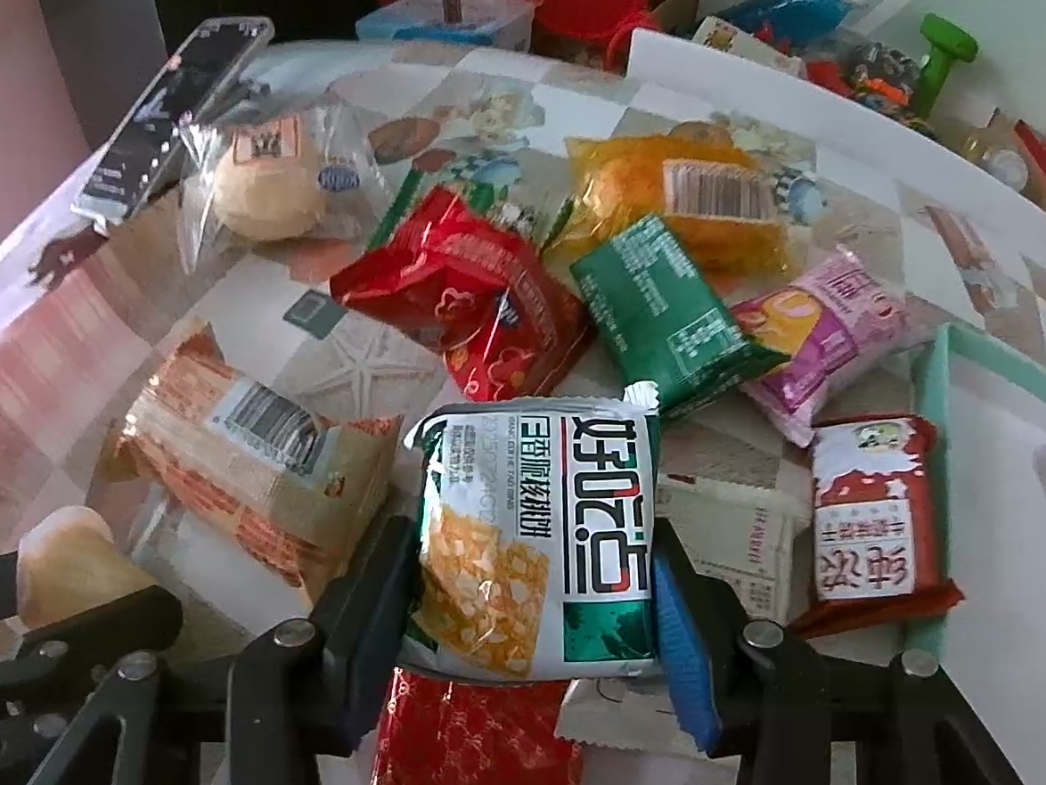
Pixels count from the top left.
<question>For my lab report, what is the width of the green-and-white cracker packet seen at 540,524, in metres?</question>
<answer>0.047</answer>
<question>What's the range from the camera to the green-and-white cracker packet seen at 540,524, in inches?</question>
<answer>4.1</answer>
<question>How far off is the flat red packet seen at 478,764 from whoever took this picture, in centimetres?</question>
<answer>11.5</answer>
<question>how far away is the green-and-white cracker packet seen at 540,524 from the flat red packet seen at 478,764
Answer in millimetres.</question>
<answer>71</answer>
